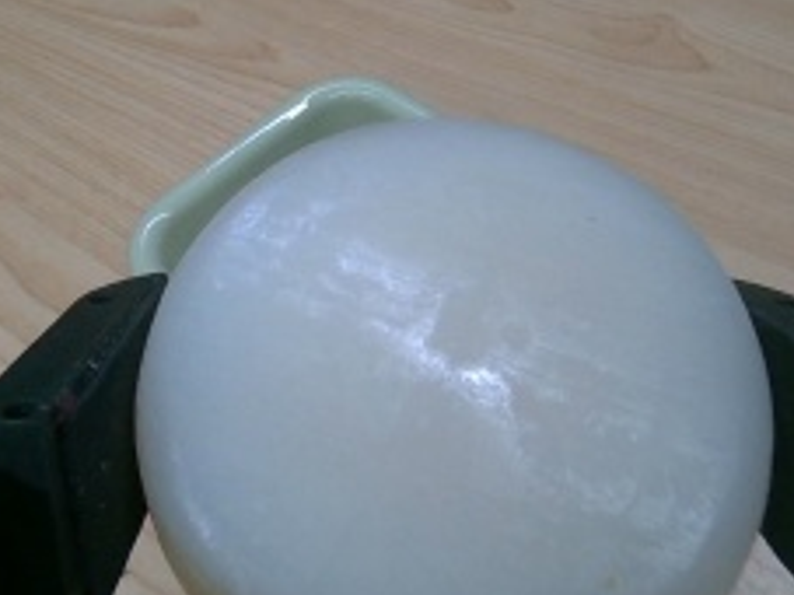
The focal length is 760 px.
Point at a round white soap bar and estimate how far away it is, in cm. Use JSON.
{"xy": [456, 414], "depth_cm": 6.9}
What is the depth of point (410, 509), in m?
0.067
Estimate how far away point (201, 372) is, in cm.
7.4
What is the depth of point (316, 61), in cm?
25.9
